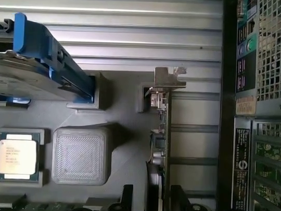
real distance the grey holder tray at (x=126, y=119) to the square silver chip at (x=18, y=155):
5 inches.
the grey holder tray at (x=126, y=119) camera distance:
10 inches.
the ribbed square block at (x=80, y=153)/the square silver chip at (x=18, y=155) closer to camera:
The ribbed square block.
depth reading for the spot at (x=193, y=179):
10 inches.
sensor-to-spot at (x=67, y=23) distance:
10 inches.
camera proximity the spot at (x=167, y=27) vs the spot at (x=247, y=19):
The spot at (x=247, y=19).
